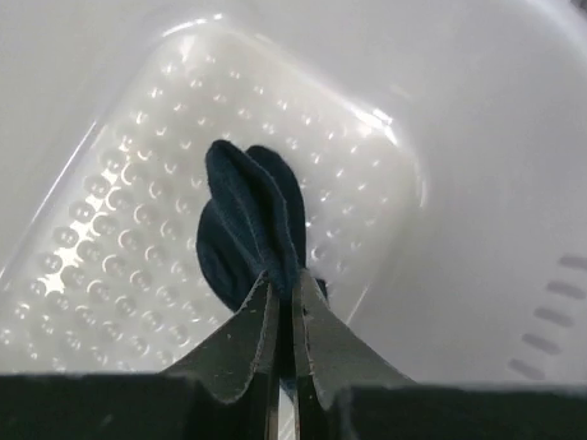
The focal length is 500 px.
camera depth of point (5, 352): 30.1 centimetres
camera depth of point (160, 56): 31.8 centimetres
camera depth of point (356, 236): 33.2 centimetres
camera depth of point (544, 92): 21.5 centimetres
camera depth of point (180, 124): 31.9 centimetres
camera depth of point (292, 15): 29.1 centimetres
